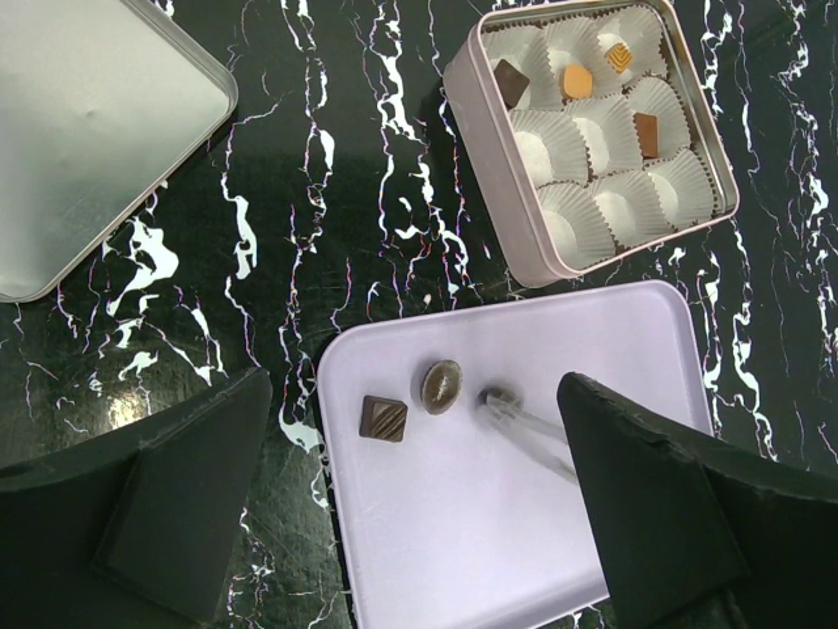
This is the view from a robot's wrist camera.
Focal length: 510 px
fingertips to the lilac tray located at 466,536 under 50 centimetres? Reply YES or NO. YES
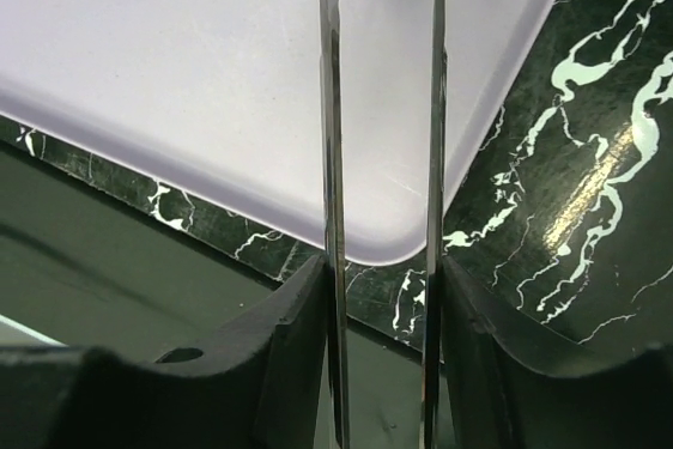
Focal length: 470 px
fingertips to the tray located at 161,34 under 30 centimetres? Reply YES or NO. YES
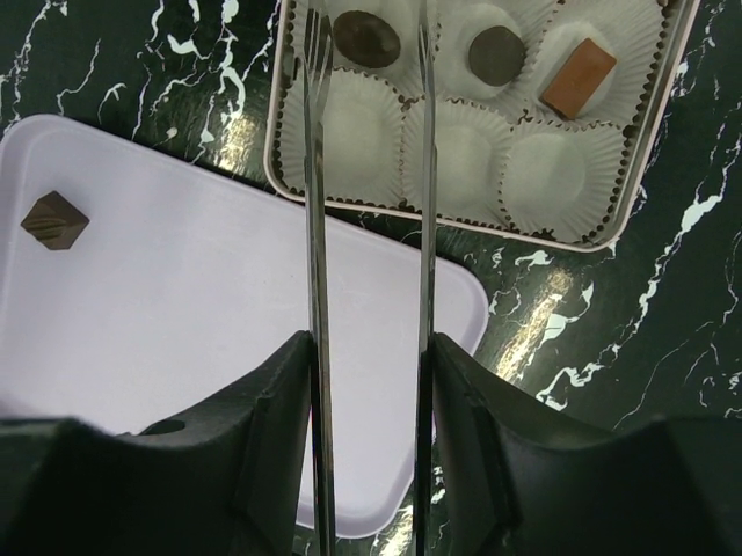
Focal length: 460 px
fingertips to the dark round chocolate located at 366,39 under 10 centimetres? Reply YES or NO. NO
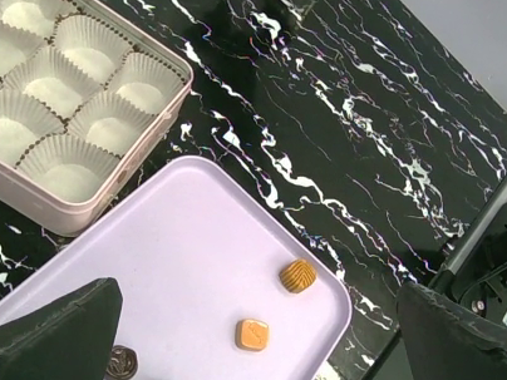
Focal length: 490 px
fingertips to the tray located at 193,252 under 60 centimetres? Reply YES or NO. YES
